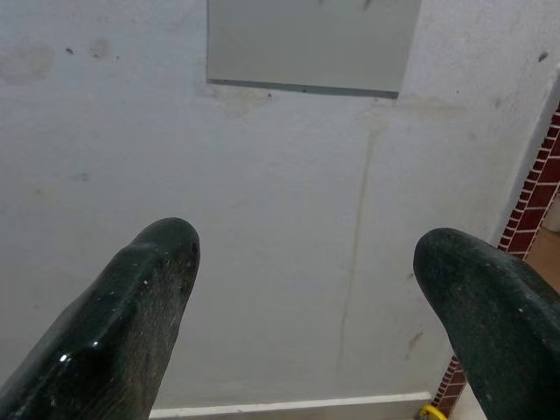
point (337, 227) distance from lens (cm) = 65.8
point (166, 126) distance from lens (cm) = 53.6
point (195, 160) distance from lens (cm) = 56.5
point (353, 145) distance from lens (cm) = 58.8
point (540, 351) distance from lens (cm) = 5.9
